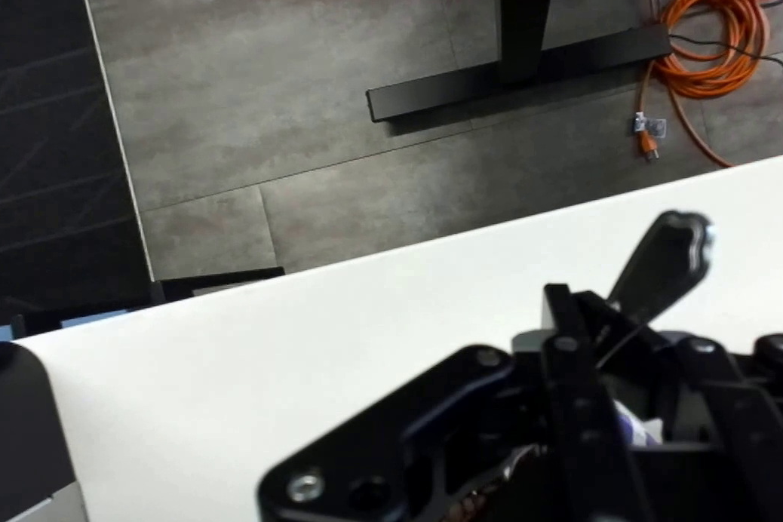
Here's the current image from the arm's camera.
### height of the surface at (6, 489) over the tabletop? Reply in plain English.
Measured up from the tabletop, the surface at (6, 489) is at 3.7 centimeters.

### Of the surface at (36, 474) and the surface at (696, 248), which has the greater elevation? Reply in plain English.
The one that's higher is the surface at (696, 248).

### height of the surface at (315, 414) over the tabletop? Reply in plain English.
Relative to the tabletop, the height of the surface at (315, 414) is 0.0 centimeters.

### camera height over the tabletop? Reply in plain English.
The camera is 28.1 centimeters above the tabletop.

